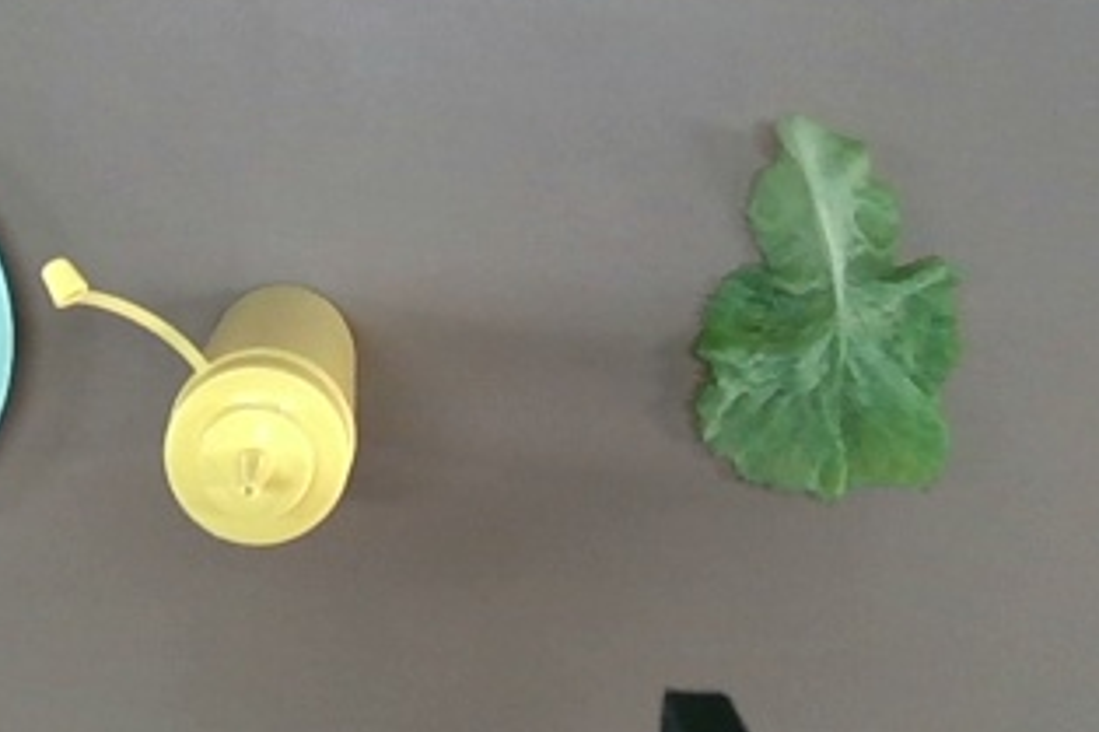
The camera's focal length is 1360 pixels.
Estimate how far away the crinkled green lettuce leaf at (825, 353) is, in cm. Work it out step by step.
Real size ~ 15.6 cm
Opposite edges: (808, 493), (853, 143)
Size in pixels = sqrt((853 - 808)**2 + (493 - 143)**2) = 353 px
Distance from the camera = focal length * real size / size in pixels = 1360 * 15.6 / 353 = 60.1 cm
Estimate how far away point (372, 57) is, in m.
0.591
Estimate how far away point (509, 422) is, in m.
0.610
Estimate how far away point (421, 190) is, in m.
0.598
